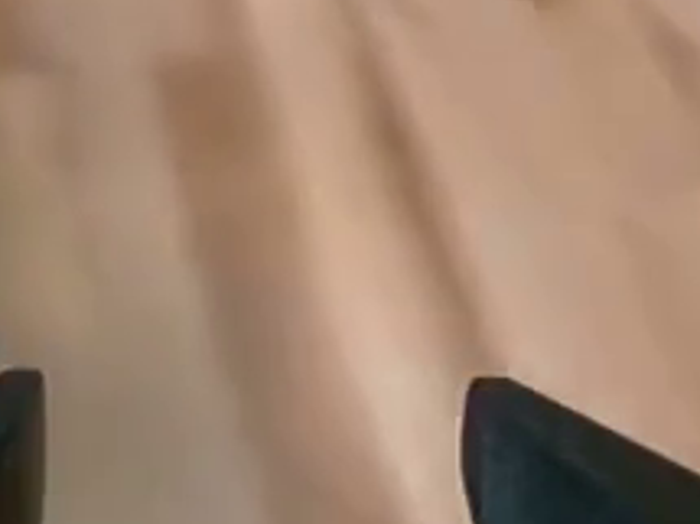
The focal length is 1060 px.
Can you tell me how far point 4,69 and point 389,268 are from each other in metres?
0.18

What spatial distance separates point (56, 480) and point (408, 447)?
0.375 feet

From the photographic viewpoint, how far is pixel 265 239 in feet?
1.23

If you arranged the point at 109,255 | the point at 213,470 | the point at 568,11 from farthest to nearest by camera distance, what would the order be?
the point at 568,11, the point at 109,255, the point at 213,470

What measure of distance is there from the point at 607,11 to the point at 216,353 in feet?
0.64

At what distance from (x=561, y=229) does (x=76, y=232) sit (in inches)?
6.73

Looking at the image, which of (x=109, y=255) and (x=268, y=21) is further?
(x=268, y=21)

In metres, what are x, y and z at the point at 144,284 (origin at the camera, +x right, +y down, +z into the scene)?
(-0.074, 0.008, 0.369)

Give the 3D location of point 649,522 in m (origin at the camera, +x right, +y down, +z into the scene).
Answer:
(0.021, 0.018, 0.079)

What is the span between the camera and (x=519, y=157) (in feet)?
1.26

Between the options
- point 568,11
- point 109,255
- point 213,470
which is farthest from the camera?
point 568,11

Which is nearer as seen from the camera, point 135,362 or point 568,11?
point 135,362

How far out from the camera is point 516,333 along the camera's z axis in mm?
352

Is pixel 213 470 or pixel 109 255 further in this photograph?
pixel 109 255

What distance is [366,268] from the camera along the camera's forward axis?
1.202ft

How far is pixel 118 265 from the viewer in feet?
1.23

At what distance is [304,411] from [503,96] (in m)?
0.14

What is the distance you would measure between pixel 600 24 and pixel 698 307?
0.12m

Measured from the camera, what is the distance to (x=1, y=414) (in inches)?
3.56

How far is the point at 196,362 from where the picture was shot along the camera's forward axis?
354 mm

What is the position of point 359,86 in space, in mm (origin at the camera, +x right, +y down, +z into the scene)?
(2, -66, 402)

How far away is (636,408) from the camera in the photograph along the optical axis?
1.110 ft

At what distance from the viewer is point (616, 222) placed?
36.9 cm
